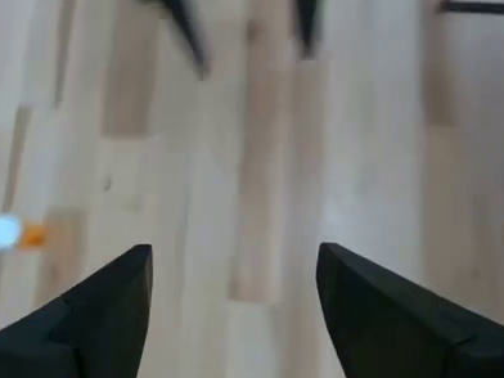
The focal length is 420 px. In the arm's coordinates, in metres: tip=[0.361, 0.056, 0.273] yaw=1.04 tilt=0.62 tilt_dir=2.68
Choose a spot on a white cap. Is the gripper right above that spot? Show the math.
White cap: pixel (5, 228)
Spot straight below the gripper: (226, 290)
Offset right in the picture ≈ -0.174 m
Offset up in the picture ≈ 0.046 m
Picture right, in the arm's axes = (cos(yaw), sin(yaw)) = (cos(1.04), sin(1.04)) = (0.506, 0.862)
Picture up, in the arm's axes = (-sin(yaw), cos(yaw)) = (-0.862, 0.506)
Move = offset right × picture right + offset up × picture up = -0.174 × (0.506, 0.862) + 0.046 × (-0.862, 0.506) = (-0.128, -0.127) m
New position = tip + move = (0.361, 0.056) + (-0.128, -0.127) = (0.233, -0.071) m
Length of the move = √((-0.128)² + (-0.127)²) = 0.180 m
Lined up (within 0.02 m)? 0.180 ≥ 0.02, so no
